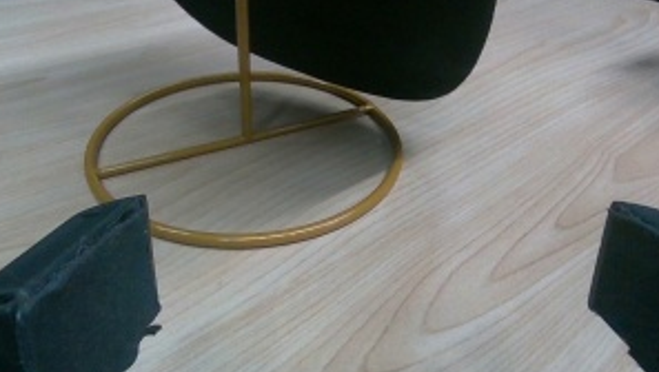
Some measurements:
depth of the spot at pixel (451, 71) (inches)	8.2
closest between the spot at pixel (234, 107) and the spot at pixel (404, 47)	spot at pixel (404, 47)
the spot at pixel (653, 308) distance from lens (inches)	3.0
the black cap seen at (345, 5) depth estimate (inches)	7.6
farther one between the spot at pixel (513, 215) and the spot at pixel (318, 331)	spot at pixel (513, 215)
